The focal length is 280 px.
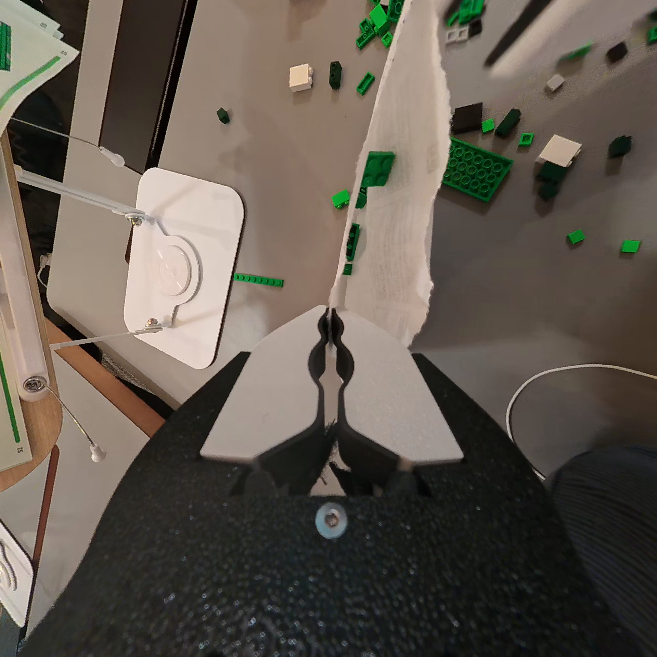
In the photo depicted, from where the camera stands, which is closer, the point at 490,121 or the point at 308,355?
the point at 308,355

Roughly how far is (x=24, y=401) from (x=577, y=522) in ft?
1.220

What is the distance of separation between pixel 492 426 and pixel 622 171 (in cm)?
24.6

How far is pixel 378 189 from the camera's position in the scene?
12.8 centimetres

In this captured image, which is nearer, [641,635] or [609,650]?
[609,650]

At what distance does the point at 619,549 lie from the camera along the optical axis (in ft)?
0.441

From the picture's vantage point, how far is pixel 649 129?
0.186 meters

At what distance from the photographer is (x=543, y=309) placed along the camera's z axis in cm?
22.1

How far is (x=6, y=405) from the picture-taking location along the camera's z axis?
198mm

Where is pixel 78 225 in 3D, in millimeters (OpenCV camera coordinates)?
(-375, -154, 414)

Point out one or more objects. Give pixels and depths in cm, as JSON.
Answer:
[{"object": "open instruction booklet", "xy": [21, 71], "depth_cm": 15.5}, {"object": "grey desk", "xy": [284, 177], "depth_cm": 28.6}, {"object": "white paper bag", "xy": [402, 199], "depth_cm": 11.9}, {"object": "large studded green plate", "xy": [474, 170], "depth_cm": 22.2}]

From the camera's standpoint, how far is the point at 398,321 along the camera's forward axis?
136mm

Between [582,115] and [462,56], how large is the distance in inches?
3.94

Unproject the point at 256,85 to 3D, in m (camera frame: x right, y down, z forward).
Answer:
(-0.074, -0.250, 0.283)

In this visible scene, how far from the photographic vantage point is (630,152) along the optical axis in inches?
7.52

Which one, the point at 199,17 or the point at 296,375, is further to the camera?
the point at 199,17

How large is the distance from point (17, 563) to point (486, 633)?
91.1 centimetres

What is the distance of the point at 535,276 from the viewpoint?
0.722 feet
